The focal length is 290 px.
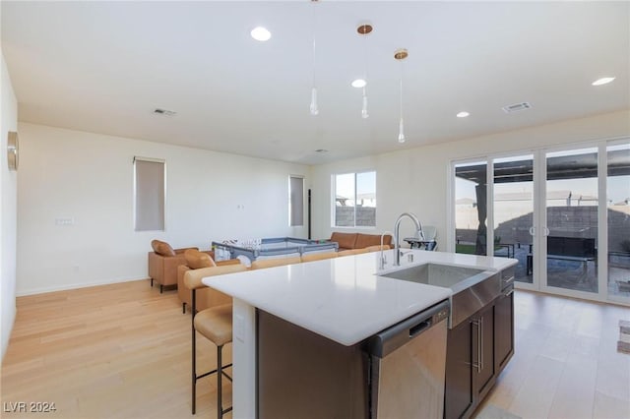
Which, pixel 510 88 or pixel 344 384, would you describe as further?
pixel 510 88

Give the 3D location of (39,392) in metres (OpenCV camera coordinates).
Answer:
(-2.10, 1.40, 2.19)

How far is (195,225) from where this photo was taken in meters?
6.42

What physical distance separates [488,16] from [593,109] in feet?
10.9

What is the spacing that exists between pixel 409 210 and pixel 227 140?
431 cm

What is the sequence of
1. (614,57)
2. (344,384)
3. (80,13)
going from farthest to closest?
(614,57) → (80,13) → (344,384)

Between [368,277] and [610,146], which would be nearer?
[368,277]

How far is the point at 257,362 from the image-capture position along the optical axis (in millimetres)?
1543

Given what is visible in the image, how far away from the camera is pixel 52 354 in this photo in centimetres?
277

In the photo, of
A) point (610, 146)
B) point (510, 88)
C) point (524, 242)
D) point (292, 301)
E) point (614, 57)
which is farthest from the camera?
point (524, 242)

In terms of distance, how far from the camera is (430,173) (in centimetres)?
625

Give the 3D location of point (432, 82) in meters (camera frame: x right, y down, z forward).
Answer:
(1.32, -1.43, 3.21)

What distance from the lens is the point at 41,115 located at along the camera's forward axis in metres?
4.32

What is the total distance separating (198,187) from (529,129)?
6.60 metres

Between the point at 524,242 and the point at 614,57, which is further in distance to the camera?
the point at 524,242

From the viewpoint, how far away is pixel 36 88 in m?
3.36

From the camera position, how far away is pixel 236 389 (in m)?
1.65

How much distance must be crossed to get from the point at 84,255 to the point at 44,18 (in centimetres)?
428

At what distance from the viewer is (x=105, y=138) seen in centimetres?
538

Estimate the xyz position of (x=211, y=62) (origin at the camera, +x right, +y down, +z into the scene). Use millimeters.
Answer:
(-1015, -1438, 2799)

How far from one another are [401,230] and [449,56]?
4.66 metres

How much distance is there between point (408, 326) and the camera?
3.97 feet

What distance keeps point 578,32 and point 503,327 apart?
8.09ft
